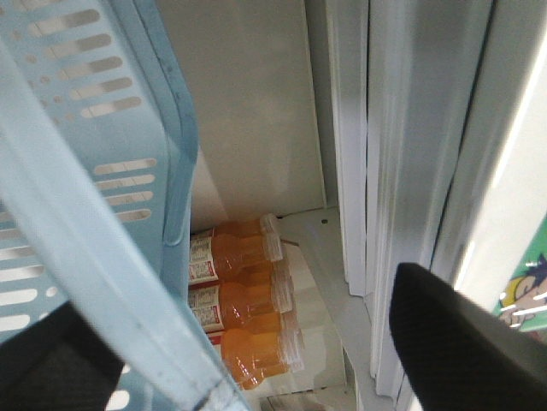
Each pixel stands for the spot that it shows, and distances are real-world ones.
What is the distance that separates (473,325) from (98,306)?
77 mm

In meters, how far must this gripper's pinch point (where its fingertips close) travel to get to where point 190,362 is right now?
0.03

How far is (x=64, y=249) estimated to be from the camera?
0.08 m

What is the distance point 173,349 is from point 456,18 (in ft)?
0.34

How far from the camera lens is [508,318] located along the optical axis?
20.7 cm

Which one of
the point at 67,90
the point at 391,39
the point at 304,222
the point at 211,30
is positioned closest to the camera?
the point at 391,39

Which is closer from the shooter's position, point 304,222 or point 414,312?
point 414,312

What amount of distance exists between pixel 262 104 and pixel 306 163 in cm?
12.4

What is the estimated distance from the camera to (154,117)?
32.0 cm

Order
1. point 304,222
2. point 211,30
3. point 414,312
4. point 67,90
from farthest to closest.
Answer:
point 304,222, point 211,30, point 67,90, point 414,312

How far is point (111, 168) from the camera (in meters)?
0.32

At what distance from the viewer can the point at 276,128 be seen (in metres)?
0.58

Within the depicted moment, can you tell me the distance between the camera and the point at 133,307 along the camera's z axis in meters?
0.10

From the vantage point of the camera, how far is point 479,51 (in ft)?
0.37

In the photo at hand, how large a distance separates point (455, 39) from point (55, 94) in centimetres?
27.6

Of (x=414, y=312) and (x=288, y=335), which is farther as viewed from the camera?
(x=288, y=335)

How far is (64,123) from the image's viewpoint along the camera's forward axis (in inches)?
12.51

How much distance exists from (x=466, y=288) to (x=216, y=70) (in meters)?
0.42

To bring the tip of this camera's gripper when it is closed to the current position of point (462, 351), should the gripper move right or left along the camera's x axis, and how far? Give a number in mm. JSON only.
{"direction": "right", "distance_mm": 37}

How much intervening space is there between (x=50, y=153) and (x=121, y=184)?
23.7 centimetres

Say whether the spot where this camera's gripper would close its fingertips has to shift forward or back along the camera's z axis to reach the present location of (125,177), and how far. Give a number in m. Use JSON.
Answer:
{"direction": "forward", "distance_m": 0.193}

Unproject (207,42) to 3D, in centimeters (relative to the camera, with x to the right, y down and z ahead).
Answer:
(-6.4, -16.5, 47.9)

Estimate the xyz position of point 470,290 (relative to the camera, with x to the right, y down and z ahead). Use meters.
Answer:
(0.074, 0.036, 0.152)

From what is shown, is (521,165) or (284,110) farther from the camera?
(284,110)

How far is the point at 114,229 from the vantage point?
84 millimetres

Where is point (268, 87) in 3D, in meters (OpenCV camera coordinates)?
(0.006, -0.127, 0.531)

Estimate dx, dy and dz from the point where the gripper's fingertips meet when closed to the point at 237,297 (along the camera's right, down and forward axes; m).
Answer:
(-0.037, 0.118, 0.454)
